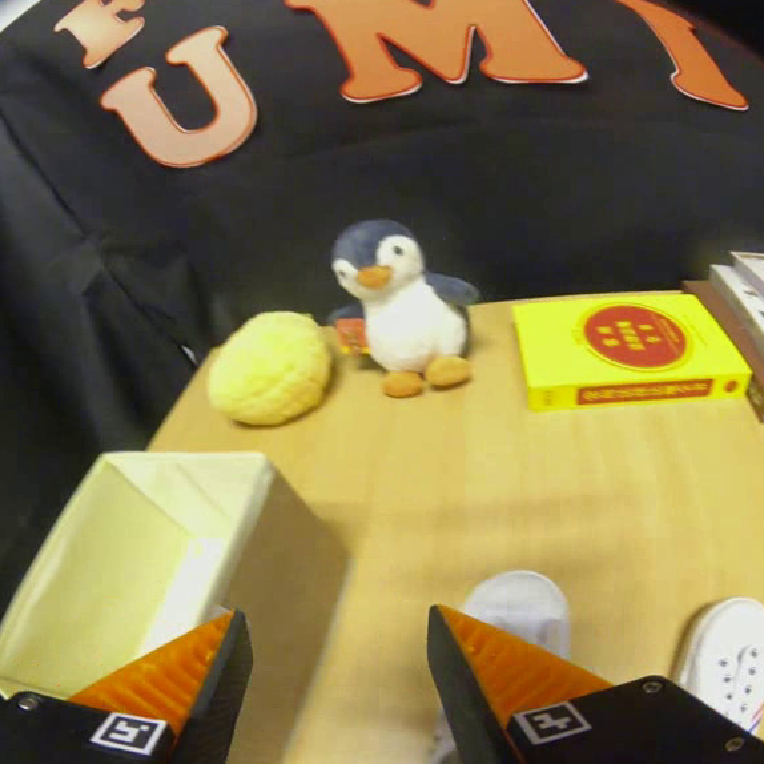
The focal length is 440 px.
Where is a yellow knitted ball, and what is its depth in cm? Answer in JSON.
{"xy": [270, 369], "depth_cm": 49.8}
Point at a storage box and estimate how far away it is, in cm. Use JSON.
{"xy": [188, 538], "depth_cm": 41.6}
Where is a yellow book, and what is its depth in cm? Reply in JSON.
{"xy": [619, 349], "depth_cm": 38.2}
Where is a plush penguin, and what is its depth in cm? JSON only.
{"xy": [413, 298], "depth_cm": 44.7}
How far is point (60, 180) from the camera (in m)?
0.69
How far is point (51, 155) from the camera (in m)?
0.62
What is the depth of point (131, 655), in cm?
33.2
